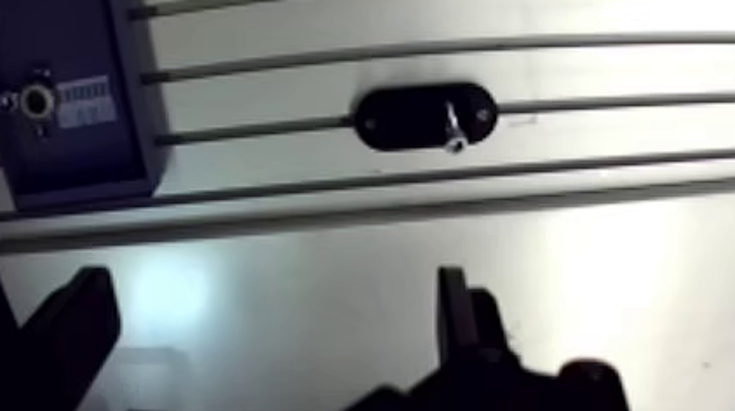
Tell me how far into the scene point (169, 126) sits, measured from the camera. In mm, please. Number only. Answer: 492
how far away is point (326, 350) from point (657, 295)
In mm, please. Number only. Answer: 300
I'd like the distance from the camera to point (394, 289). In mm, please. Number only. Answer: 548
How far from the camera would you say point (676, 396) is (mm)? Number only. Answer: 610
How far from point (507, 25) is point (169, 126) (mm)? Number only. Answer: 262
